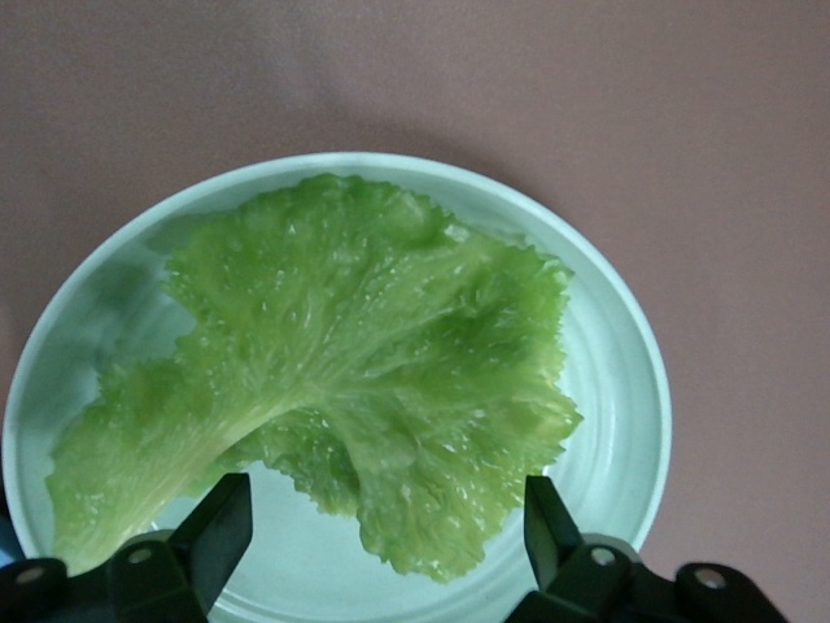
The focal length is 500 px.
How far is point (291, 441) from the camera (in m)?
0.161
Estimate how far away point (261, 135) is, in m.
0.147
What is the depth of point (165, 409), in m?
0.146
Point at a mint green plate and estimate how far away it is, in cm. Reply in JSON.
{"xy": [306, 570], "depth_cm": 18.5}
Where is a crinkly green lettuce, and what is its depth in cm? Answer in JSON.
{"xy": [370, 353], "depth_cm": 15.0}
